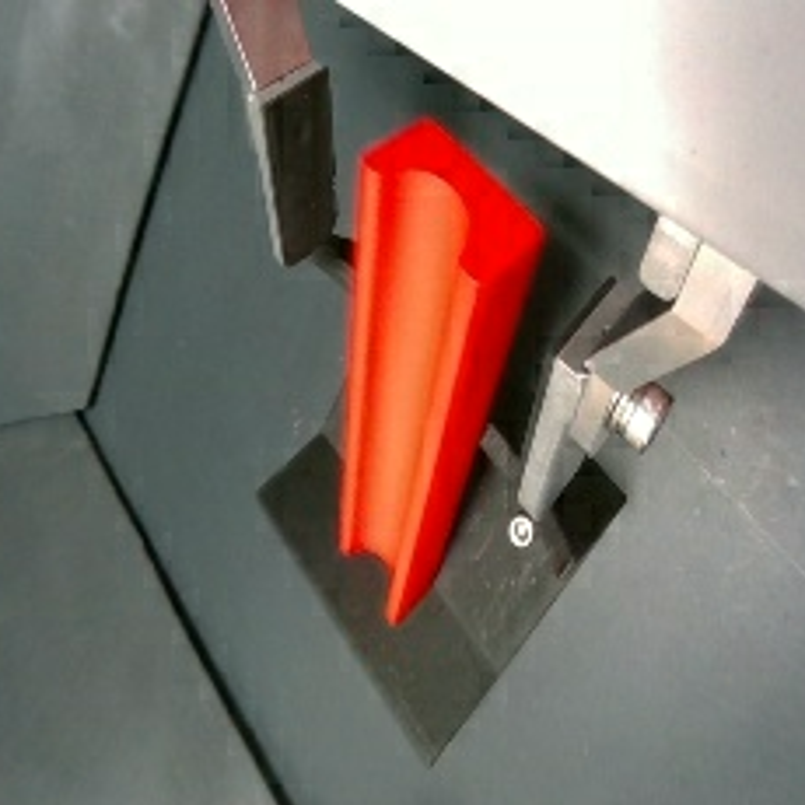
how big is the red board at <446, 260> lengthwise
Options: 145 mm | 302 mm
145 mm
